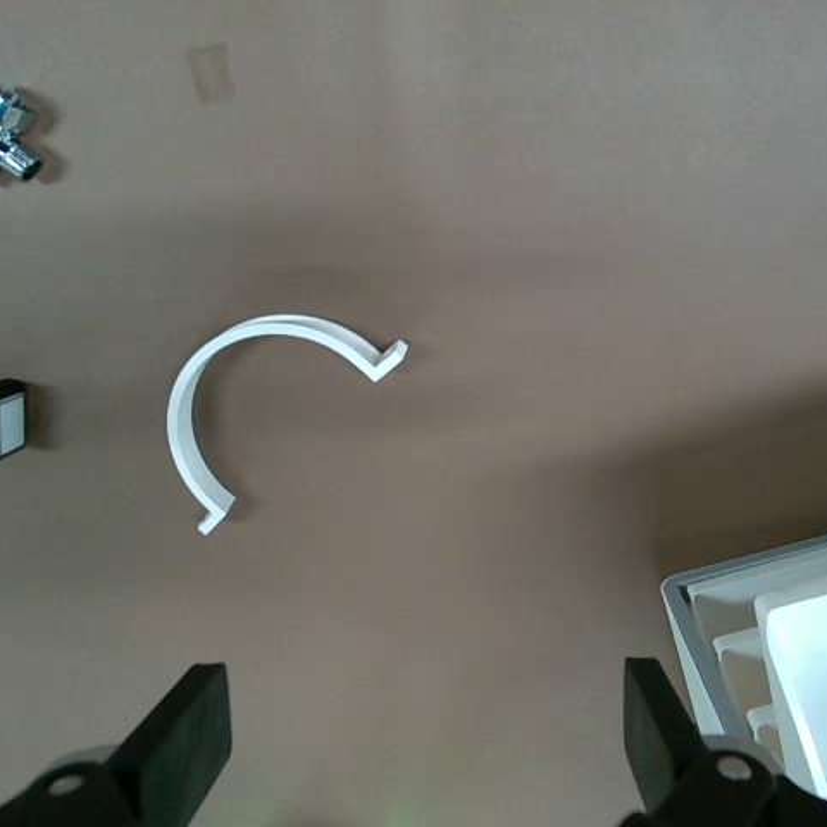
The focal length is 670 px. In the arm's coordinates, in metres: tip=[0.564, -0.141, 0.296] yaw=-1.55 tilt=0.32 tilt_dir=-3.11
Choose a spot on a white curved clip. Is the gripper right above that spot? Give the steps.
White curved clip: pixel (373, 362)
Spot straight below the gripper: (452, 333)
Gap right in the image ≈ -0.051 m
Gap up in the image ≈ -0.014 m
Image right, in the arm's axes = (cos(yaw), sin(yaw)) = (cos(-1.55), sin(-1.55)) = (0.021, -1.000)
Image up, in the arm's axes = (-sin(yaw), cos(yaw)) = (1.000, 0.021)
Move = gap right · image right + gap up · image up = -0.051 · (0.021, -1.000) + (-0.014) · (1.000, 0.021) = (-0.015, 0.051) m
Target = tip + move = (0.564, -0.141) + (-0.015, 0.051) = (0.549, -0.090) m
Length of the move = √((-0.015)² + 0.051²) = 0.053 m
Lined up (within 0.02 m)? 0.053 ≥ 0.02, so no
